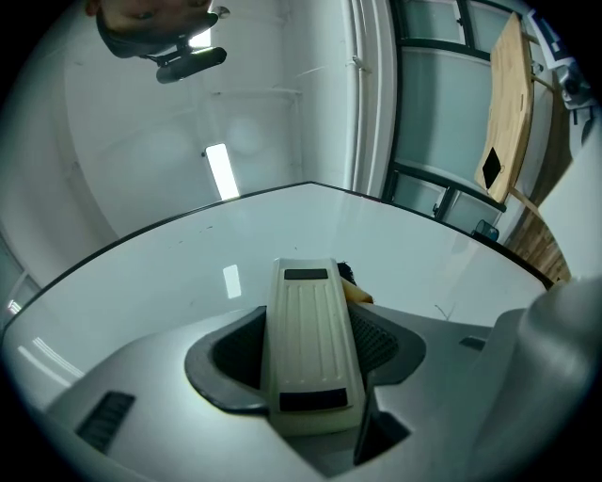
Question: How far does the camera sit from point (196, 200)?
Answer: 1.61 m

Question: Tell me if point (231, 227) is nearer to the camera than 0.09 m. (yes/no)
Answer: no

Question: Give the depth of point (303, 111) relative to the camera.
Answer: 1.60 m

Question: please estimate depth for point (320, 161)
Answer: 1.92 m

